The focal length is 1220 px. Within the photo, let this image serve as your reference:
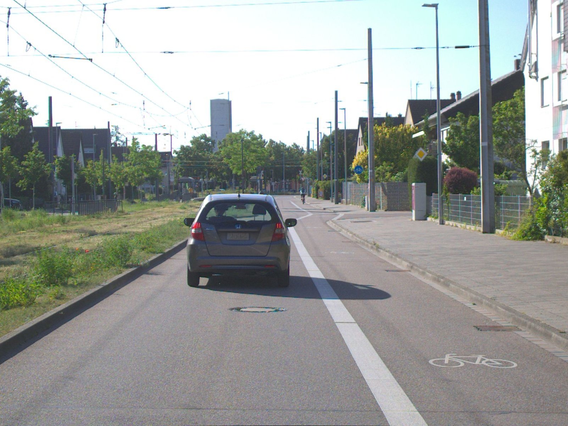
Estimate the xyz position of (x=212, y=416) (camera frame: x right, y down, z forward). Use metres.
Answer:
(-0.49, 1.38, 8.27)

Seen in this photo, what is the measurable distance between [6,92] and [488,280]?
32.4 meters

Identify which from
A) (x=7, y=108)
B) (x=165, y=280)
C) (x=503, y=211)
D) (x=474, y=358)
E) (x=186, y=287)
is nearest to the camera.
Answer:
(x=474, y=358)

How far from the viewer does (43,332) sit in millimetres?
12734

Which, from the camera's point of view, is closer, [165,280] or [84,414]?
[84,414]

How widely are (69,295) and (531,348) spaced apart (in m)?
6.68

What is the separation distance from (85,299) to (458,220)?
33.2 m

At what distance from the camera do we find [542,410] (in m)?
8.75

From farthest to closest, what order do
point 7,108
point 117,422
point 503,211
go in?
1. point 7,108
2. point 503,211
3. point 117,422

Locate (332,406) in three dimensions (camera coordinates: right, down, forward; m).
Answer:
(0.35, 1.39, 8.80)

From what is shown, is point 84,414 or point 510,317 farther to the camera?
point 510,317

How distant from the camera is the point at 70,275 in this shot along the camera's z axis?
61.8 feet

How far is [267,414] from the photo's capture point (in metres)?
8.39

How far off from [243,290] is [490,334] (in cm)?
619

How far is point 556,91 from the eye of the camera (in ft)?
177

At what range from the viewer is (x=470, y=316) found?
1548 centimetres

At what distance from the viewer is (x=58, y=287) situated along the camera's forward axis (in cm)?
1832

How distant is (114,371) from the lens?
10.3 m

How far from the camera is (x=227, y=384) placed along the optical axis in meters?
9.79

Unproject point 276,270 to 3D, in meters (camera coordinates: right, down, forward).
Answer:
(-0.12, 0.88, 18.67)

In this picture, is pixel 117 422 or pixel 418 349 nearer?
pixel 117 422

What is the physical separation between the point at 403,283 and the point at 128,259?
216 inches

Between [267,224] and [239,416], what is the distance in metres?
11.8
